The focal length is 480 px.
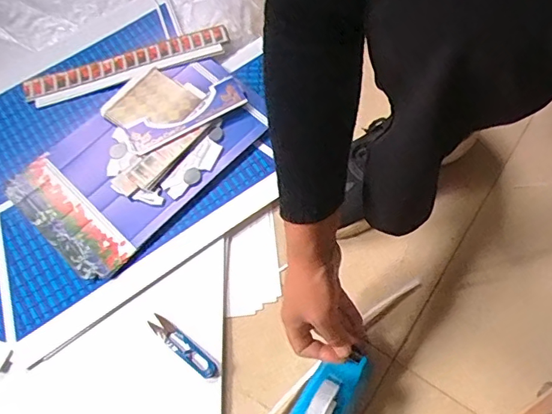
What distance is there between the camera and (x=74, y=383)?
573 mm

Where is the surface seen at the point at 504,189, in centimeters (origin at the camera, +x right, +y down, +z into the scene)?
(30.1, -2.3, 60.9)

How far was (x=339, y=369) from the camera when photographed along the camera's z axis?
49.9 cm

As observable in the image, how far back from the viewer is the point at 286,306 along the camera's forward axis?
47.4 cm

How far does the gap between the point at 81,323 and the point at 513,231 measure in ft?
1.78

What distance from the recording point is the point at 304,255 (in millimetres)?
436

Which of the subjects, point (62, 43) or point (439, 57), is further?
point (62, 43)

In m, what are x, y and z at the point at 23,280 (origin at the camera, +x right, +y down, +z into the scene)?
(-0.313, 0.092, 0.626)

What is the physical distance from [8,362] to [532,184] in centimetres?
68.3

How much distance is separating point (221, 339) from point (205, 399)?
0.219 feet

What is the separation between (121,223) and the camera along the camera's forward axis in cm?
63.6

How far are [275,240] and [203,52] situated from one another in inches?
12.22

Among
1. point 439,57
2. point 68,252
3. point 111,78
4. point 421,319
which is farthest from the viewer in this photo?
point 111,78

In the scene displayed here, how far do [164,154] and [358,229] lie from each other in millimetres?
274

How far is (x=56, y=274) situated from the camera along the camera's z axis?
2.040 feet

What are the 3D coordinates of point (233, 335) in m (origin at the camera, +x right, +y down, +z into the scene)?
(-0.050, 0.152, 0.576)

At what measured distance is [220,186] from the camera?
63.8 cm

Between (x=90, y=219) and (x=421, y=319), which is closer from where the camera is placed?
(x=421, y=319)

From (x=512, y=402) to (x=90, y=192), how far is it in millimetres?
578

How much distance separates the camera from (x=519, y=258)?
57.7cm

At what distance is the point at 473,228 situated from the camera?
592 mm

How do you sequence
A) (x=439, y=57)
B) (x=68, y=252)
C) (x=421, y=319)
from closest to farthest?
(x=439, y=57) < (x=421, y=319) < (x=68, y=252)

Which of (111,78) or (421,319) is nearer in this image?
(421,319)
